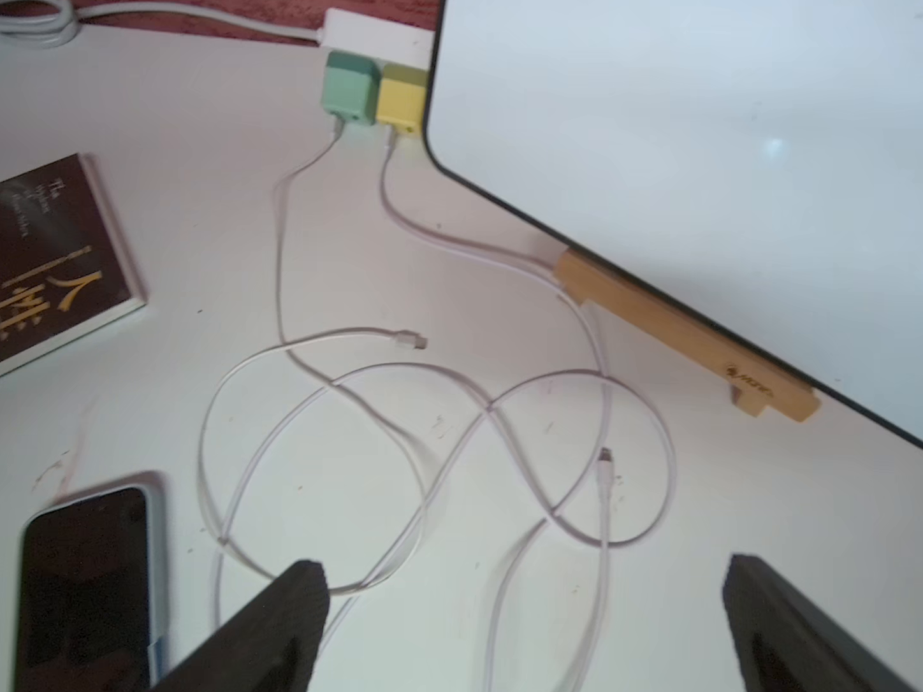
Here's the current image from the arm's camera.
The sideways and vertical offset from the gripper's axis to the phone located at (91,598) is 25.7 cm left and 15.4 cm down.
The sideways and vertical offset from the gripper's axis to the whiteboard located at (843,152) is 16.5 cm right and 7.1 cm up.
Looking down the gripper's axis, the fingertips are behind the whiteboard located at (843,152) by 17.7 cm.
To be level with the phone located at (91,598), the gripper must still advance 10.0 cm.
